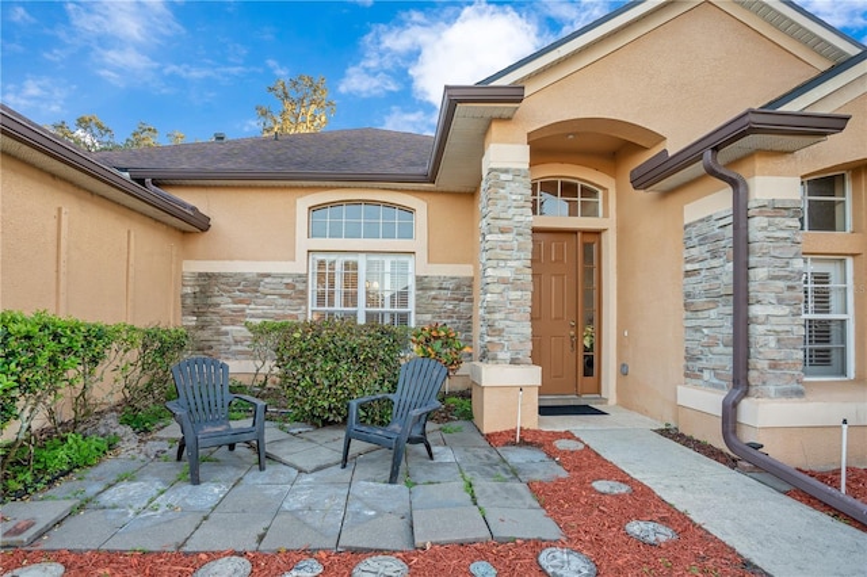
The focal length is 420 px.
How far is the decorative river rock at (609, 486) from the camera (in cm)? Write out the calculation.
Opposite edges: (592, 486), (631, 488)
True size ~ 29.0 cm
Apparent size = sqrt((631 - 592)**2 + (488 - 486)**2) = 39 px
Depth = focal length * true size / apparent size = 420 * 29.0 / 39 = 312.3 cm
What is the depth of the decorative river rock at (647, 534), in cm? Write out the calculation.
Opposite edges: (626, 524), (676, 538)
True size ~ 30.4 cm
Apparent size = sqrt((676 - 626)**2 + (538 - 524)**2) = 52 px
Depth = focal length * true size / apparent size = 420 * 30.4 / 52 = 245.5 cm
